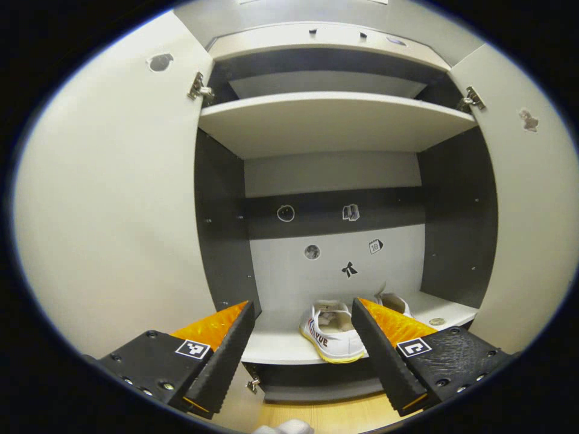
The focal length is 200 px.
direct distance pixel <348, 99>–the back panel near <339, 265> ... 425mm
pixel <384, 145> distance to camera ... 395mm
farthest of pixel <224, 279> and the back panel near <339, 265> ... The back panel near <339, 265>
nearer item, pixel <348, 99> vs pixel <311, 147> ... Pixel <348, 99>
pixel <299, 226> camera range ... 482mm
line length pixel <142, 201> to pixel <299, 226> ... 388mm
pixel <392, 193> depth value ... 455mm
